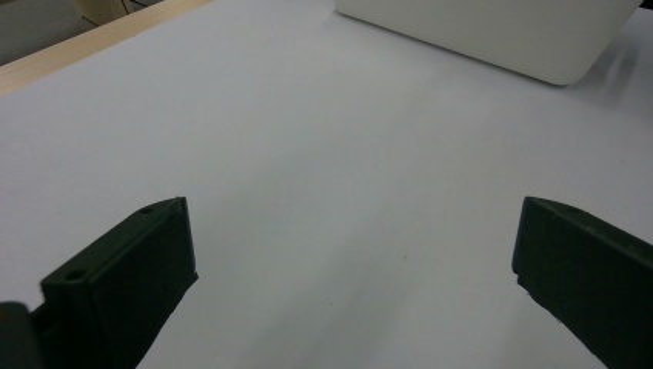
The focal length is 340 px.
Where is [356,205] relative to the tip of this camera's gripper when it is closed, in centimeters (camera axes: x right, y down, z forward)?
(1.0, 0.6, 10.9)

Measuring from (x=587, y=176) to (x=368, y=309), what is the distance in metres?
0.19

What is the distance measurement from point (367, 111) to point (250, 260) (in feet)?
0.52

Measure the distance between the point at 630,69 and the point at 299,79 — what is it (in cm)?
32.3

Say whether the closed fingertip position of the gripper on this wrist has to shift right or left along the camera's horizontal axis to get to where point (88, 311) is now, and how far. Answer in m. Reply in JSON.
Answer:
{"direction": "left", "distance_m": 0.051}

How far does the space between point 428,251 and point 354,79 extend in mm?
181

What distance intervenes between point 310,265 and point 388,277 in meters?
0.05

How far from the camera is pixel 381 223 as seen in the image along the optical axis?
8.41 inches

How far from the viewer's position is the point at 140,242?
0.07 m

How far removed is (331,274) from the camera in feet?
0.63

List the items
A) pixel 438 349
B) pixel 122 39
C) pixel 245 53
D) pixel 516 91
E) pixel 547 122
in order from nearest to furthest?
1. pixel 438 349
2. pixel 547 122
3. pixel 516 91
4. pixel 245 53
5. pixel 122 39

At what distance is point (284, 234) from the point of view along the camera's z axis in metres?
0.21

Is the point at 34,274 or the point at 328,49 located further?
the point at 328,49

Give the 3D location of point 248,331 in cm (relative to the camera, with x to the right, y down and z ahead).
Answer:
(-4.0, 7.5, 17.1)

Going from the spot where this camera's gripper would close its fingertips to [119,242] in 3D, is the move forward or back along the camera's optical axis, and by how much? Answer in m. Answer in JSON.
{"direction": "back", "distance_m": 0.046}

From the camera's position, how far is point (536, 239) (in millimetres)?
82

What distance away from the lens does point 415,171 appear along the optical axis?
0.24 meters

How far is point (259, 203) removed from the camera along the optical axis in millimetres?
221

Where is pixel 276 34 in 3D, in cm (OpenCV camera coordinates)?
(-5.5, -16.4, 36.2)

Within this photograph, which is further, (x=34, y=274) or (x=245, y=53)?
(x=245, y=53)

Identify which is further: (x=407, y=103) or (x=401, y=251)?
(x=407, y=103)

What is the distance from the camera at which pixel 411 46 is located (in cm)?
34.9

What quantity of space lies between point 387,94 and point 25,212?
0.28 meters

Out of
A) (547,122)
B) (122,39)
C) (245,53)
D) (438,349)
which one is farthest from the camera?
(122,39)

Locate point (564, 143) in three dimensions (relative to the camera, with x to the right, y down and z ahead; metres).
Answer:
(0.187, -0.033, 0.262)

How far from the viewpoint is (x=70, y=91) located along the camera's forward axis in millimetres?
292

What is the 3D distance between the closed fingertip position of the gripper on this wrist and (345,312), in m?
0.09
